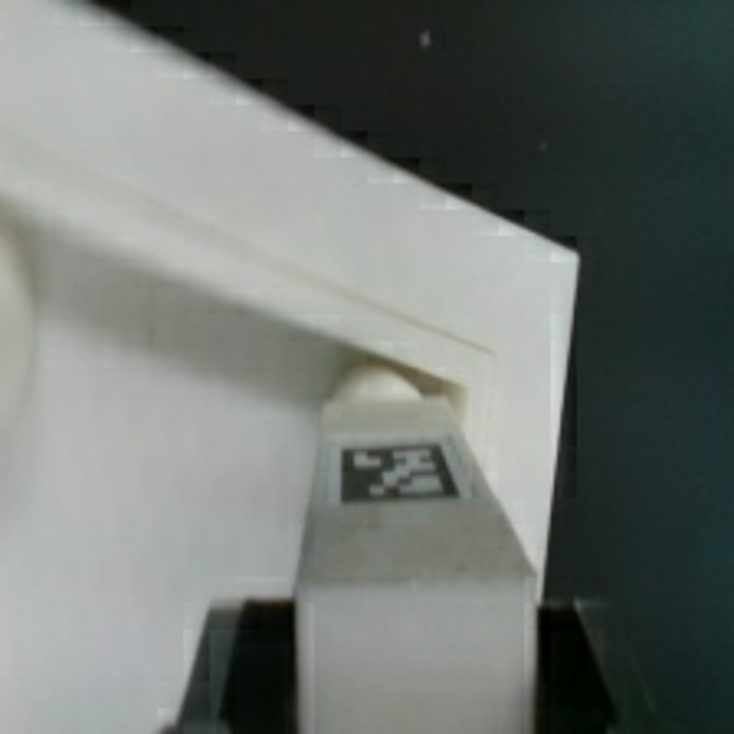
Input: please estimate depth for the surface at (532,483)
Output: 5.5 inches
Input: Depth estimate for the surface at (57,63), please.
Output: 4.7 inches
Input: How far apart are the surface at (532,483) and the surface at (683,139) in real space, point to point?
Output: 3.7 inches
Input: For this image, determine the depth of the surface at (276,450).
Output: 6.1 inches
Input: Say the depth of the surface at (683,139).
Output: 6.9 inches
Input: Find the real distance, not the image one, between the surface at (270,145) and the surface at (276,450).
Output: 2.1 inches
Input: Estimate the camera's range to the surface at (208,286).
Output: 4.9 inches
